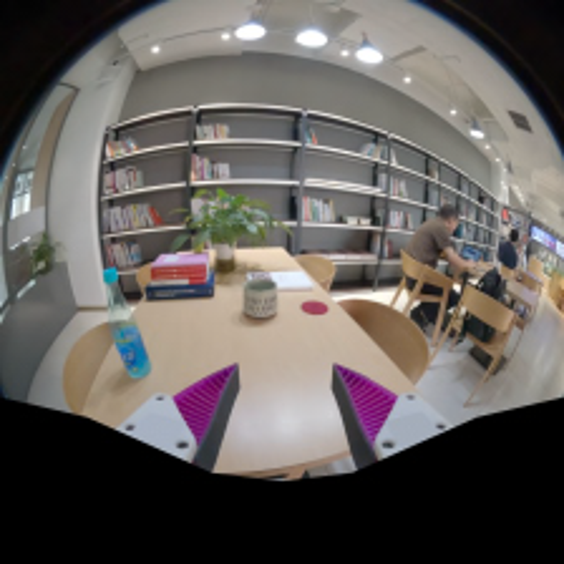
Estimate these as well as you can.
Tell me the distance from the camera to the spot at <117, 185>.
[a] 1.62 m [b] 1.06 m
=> a
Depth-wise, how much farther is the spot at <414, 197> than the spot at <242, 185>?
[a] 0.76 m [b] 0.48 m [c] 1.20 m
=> b
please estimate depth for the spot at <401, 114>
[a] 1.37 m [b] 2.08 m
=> b
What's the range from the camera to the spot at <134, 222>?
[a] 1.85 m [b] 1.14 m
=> a
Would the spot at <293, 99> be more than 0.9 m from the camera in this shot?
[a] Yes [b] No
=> a
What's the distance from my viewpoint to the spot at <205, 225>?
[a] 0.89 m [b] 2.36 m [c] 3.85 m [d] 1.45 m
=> a
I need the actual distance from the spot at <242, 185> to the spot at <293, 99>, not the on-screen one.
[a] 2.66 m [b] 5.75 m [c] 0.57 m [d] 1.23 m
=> d
